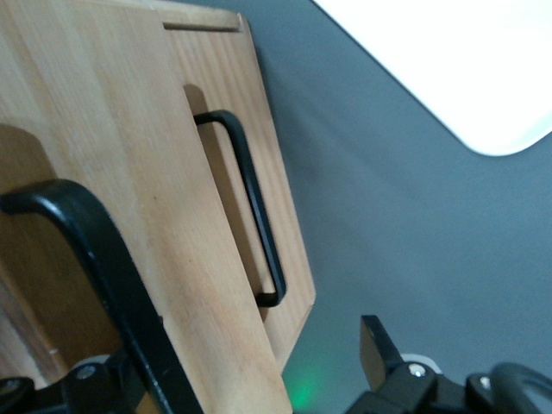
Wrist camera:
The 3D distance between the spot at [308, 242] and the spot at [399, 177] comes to 13.9cm.
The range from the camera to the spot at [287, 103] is 34.8cm.
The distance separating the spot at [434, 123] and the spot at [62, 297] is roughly 30.3cm.
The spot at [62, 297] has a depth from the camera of 12.4cm.
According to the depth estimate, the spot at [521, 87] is 26.0cm from the camera.
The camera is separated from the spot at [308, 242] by 41.3cm.
